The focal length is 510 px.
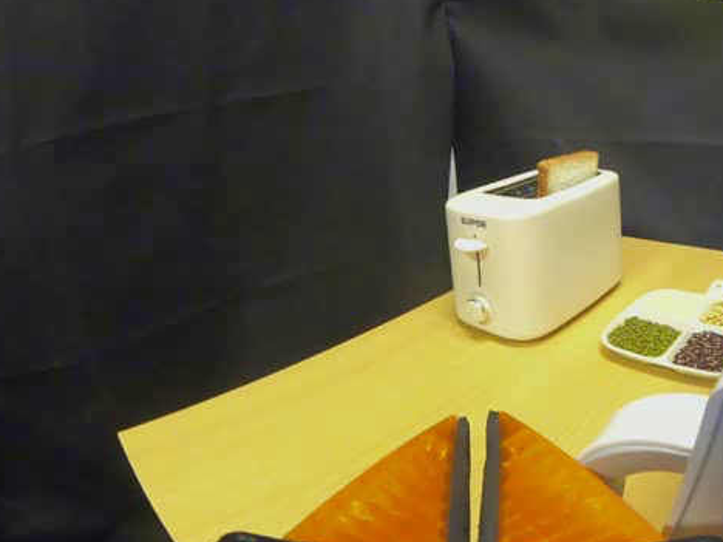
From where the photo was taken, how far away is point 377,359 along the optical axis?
52.1cm

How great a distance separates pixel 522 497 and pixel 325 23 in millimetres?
859

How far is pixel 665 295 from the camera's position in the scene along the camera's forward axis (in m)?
0.504

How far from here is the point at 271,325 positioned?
86.9 centimetres

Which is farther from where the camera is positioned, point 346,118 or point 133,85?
point 346,118

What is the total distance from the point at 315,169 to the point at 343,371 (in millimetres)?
458

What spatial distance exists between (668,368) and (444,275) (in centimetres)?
69.0

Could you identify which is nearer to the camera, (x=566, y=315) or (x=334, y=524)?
(x=334, y=524)

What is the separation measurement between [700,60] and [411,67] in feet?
1.717

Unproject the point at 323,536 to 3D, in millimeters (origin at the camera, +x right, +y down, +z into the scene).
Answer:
(-11, 62, 90)

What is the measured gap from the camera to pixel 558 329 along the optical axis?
50.8cm

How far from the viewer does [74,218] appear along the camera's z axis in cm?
64.7

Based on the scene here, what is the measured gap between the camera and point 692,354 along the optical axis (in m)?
0.387

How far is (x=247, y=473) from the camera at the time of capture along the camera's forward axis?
37.3 cm

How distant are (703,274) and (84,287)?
867 millimetres

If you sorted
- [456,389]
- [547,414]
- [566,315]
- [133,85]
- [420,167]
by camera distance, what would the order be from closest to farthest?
[547,414], [456,389], [566,315], [133,85], [420,167]

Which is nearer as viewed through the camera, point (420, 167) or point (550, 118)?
point (550, 118)

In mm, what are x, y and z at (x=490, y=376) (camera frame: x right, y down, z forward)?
(116, 114, 453)

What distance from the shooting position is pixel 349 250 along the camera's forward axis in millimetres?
921

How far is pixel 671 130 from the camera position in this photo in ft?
2.130

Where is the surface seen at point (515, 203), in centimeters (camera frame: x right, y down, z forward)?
(14.5, -7.4, 46.2)

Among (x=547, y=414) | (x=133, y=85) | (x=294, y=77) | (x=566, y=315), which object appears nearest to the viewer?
(x=547, y=414)

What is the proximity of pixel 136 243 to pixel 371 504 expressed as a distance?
27.65 inches
